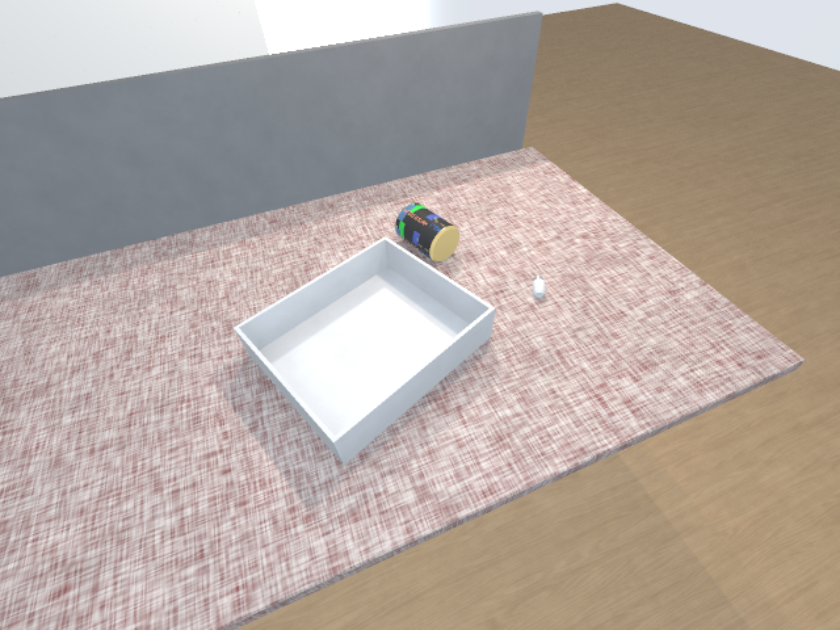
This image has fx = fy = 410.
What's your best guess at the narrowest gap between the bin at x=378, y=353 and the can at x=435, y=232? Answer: 0.047 meters.
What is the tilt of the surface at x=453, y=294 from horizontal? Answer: 89 degrees.
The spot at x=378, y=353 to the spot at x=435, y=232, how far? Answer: 0.242 meters.
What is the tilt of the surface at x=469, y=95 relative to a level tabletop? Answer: 90 degrees.
